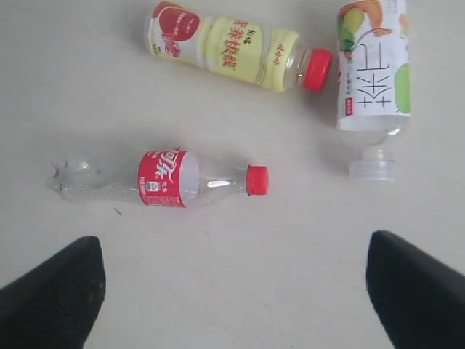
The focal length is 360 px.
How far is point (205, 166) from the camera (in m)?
0.39
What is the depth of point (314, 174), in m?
0.38
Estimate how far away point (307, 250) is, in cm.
37.4
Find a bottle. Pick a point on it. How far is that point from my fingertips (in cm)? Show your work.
Where the fingertips would meet: pixel (235, 261), depth ~ 12.0 cm
Bottle: pixel (270, 58), depth ~ 34.9 cm
Forward = object depth - fingertip depth = 34.9 - 12.0 = 22.9 cm
Right of the fingertips ~ 3.7 cm
Down from the fingertips ~ -13.3 cm
Straight-line distance = sqrt(forward**2 + right**2 + down**2) = sqrt(22.9**2 + 3.7**2 + (-13.3)**2) = 26.7 cm
